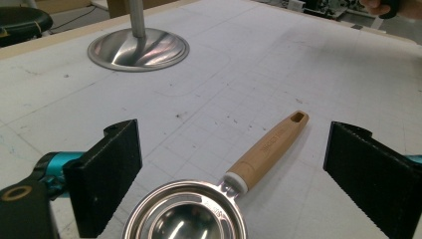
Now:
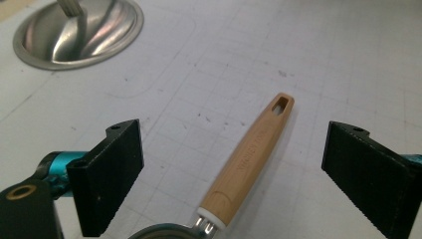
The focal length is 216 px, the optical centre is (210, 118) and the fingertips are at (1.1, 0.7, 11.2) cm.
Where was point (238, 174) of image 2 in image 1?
[261, 153]
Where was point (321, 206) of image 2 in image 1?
[331, 198]
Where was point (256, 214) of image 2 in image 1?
[272, 193]
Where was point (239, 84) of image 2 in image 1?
[263, 102]
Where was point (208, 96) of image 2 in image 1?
[237, 106]
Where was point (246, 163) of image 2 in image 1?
[268, 147]
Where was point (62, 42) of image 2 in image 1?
[123, 52]
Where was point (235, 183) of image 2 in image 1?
[258, 158]
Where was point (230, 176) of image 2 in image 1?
[254, 153]
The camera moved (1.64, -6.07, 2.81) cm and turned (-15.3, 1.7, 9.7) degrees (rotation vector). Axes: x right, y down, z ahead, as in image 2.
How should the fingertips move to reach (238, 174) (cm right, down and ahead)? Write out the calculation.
Same point in image 1: (261, 153)
Lens distortion: small
Without the rotation = (261, 153) rotated by (15.3, -1.7, -9.7) degrees = (254, 87)
Parallax in y = 87 − 174 = -87 px
Pixels from centre = 87 − 118 = -31 px
Depth = (focal length × move down − pixels from centre × move ahead) ÷ parallax = (216 × (-6.07) − (-31) × 2.81) ÷ (-87) = (-1311.12 − (-87.11)) ÷ (-87) = -1224.01 ÷ (-87) = 14.1 cm
Right of the camera = (x − centre x) × depth ÷ focal length = (238 − 210) × 14.1 ÷ 216 = 1.8 cm
Down from the camera = (y − centre y) × depth ÷ focal length = (174 − 118) × 14.1 ÷ 216 = 3.7 cm
Offset = (right, down, depth) − fingertips = (1.8, 3.7, 14.1) − (1.1, 0.7, 11.2) = (0.7, 3.0, 2.9) cm
Between the fingers? no
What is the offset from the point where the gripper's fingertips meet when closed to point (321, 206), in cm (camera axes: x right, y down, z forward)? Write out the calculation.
Same point in image 1: (331, 198)
Lens distortion: small
Without the rotation = (331, 198) rotated by (15.3, -1.7, -9.7) degrees = (324, 117)
Parallax in y = 117 − 206 = -89 px
Pixels from centre = 117 − 118 = -1 px
Depth = (focal length × move down − pixels from centre × move ahead) ÷ parallax = (216 × (-6.07) − (-1) × 2.81) ÷ (-89) = (-1311.12 − (-2.81)) ÷ (-89) = -1308.31 ÷ (-89) = 14.7 cm
Right of the camera = (x − centre x) × depth ÷ focal length = (321 − 210) × 14.7 ÷ 216 = 7.6 cm
Down from the camera = (y − centre y) × depth ÷ focal length = (206 − 118) × 14.7 ÷ 216 = 6.0 cm
Offset = (right, down, depth) − fingertips = (7.6, 6.0, 14.7) − (1.1, 0.7, 11.2) = (6.5, 5.3, 3.5) cm
Between the fingers? no
